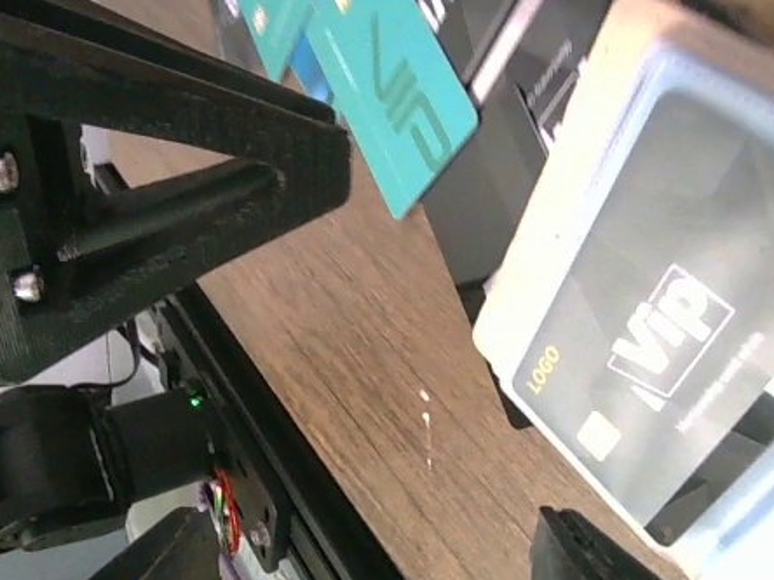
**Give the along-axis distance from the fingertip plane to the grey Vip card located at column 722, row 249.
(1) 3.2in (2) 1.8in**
(2)

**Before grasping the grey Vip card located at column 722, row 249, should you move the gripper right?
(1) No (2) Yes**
(2)

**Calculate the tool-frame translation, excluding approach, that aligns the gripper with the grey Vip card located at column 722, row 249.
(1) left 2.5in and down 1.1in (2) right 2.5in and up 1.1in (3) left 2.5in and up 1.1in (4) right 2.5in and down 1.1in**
(2)

